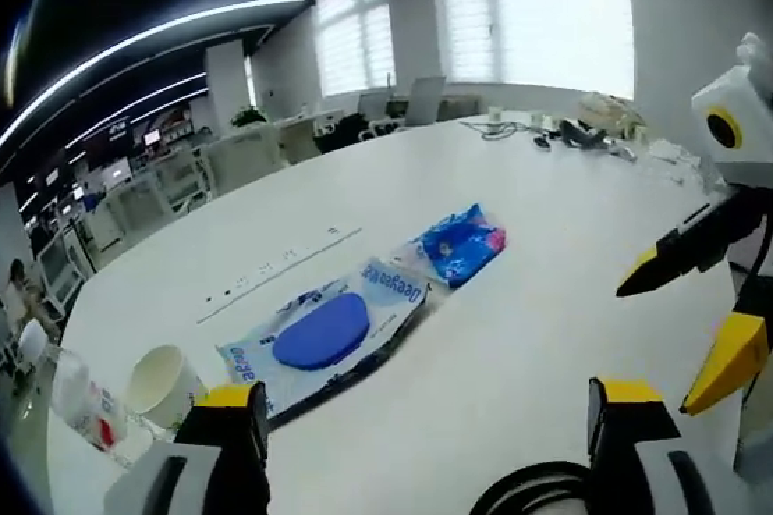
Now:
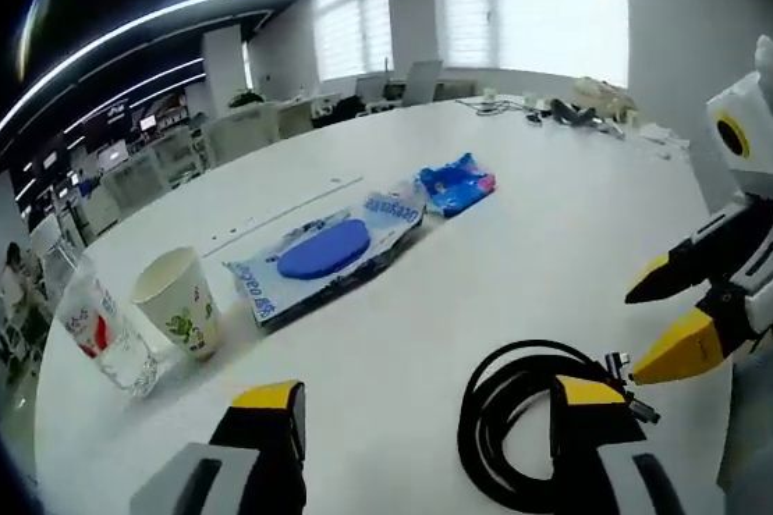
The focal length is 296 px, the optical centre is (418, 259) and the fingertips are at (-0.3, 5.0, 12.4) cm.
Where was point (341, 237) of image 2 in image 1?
[339, 318]
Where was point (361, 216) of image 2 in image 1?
[359, 289]
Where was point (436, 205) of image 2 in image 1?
[441, 274]
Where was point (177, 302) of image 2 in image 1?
[174, 412]
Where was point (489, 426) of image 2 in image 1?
out of view
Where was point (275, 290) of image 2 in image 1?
[272, 381]
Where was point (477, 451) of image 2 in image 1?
out of view
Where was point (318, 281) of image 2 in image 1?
[316, 375]
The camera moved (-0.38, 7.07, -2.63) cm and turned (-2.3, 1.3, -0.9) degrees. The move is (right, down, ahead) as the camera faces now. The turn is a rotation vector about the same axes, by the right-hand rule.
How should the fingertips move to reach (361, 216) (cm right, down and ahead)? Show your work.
Same point in image 1: (359, 289)
Lens distortion: small
With the camera's turn undone = (359, 289) rotated by (2.3, -1.3, 0.9) degrees = (352, 276)
Parallax in y = 276 − 216 = 60 px
Pixels from centre = 276 − 259 = 17 px
Depth = (focal length × move down − pixels from centre × move ahead) / parallax = (296 × 7.07 − 17 × (-2.63)) / 60 = (2092.72 − (-44.71)) / 60 = 2137.43 / 60 = 35.6 cm
Right of the camera ≈ -7.1 cm
Down from the camera ≈ -5.3 cm
Offset = (right, down, depth) − fingertips = (-7.1, -5.3, 35.6) − (-0.3, 5.0, 12.4) = (-6.8, -10.3, 23.2) cm
Between the fingers? no
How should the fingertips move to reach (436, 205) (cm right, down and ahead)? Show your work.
Same point in image 1: (441, 274)
Lens distortion: small
With the camera's turn undone = (441, 274) rotated by (2.3, -1.3, 0.9) degrees = (434, 262)
Parallax in y = 262 − 205 = 57 px
Pixels from centre = 262 − 259 = 3 px
Depth = (focal length × move down − pixels from centre × move ahead) / parallax = (296 × 7.07 − 3 × (-2.63)) / 57 = (2092.72 − (-7.89)) / 57 = 2100.61 / 57 = 36.9 cm
Right of the camera ≈ 2.2 cm
Down from the camera ≈ -6.9 cm
Offset = (right, down, depth) − fingertips = (2.2, -6.9, 36.9) − (-0.3, 5.0, 12.4) = (2.5, -11.9, 24.5) cm
Between the fingers? no
